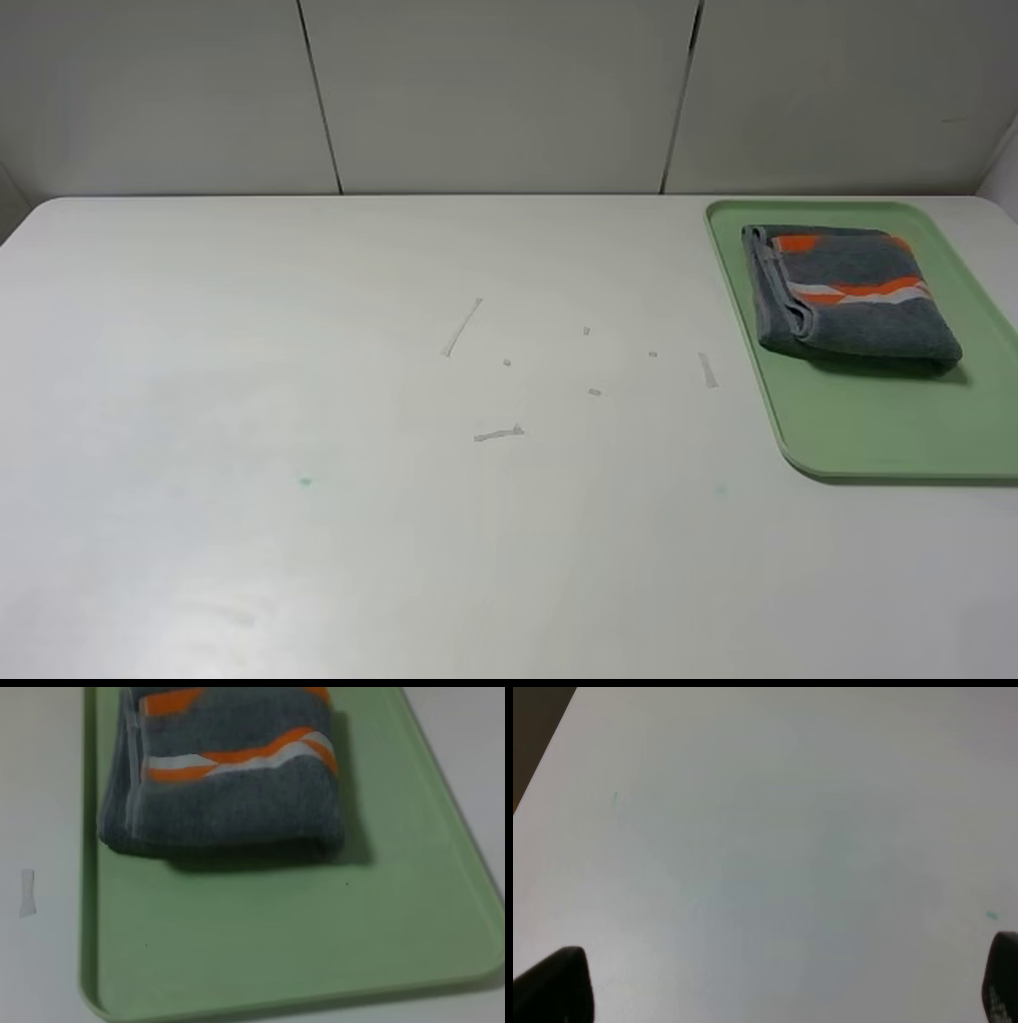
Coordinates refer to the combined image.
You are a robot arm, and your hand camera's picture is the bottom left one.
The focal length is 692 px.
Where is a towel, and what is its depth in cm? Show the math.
Pixel: (132, 758)
Opposite edges: (112, 765), (337, 762)
Span in the image = sqrt((337 - 112)**2 + (765 - 762)**2) = 225 px
True span ~ 16.4 cm
Depth = focal length * true span / span in the image = 692 * 16.4 / 225 = 50.4 cm
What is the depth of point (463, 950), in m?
0.43
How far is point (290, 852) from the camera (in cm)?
48.8
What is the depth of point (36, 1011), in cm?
42.1
